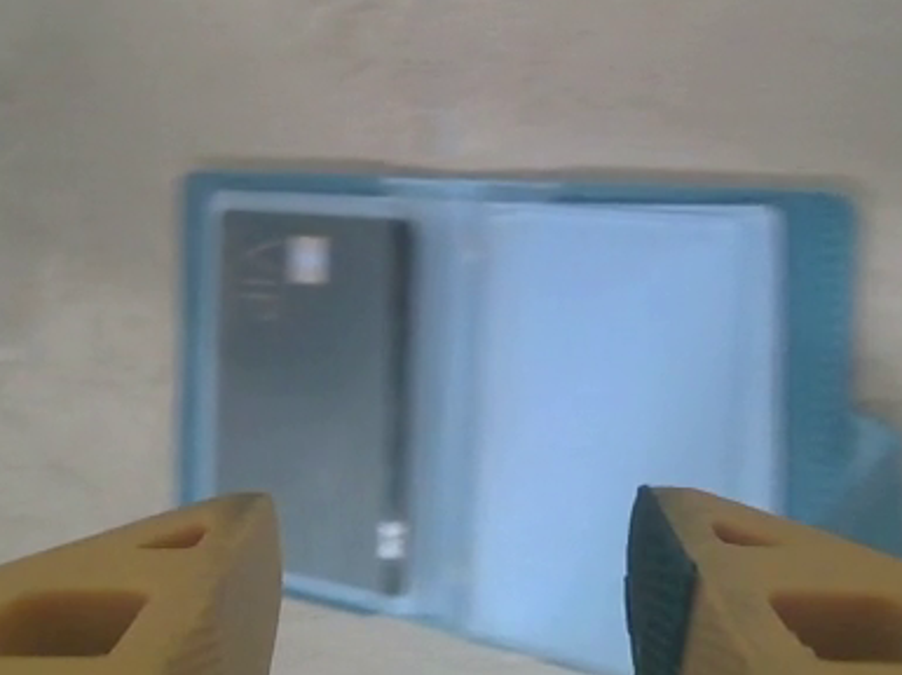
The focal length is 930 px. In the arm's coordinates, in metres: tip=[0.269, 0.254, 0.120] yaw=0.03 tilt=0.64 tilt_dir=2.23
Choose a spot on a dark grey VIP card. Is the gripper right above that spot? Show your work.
Dark grey VIP card: at (310, 387)
Where the gripper would land: (665, 385)
Offset right in the picture ≈ -0.083 m
Offset up in the picture ≈ -0.007 m
Picture right, in the arm's axes = (cos(yaw), sin(yaw)) = (cos(0.03), sin(0.03)) = (1.000, 0.030)
Picture up, in the arm's axes = (-sin(yaw), cos(yaw)) = (-0.030, 1.000)
Move = offset right × picture right + offset up × picture up = -0.083 × (1.000, 0.030) + (-0.007) × (-0.030, 1.000) = (-0.083, -0.009) m
Target = tip + move = (0.269, 0.254) + (-0.083, -0.009) = (0.186, 0.245) m
Length of the move = √((-0.083)² + (-0.009)²) = 0.083 m
Lined up (within 0.02 m)? 0.083 ≥ 0.02, so no
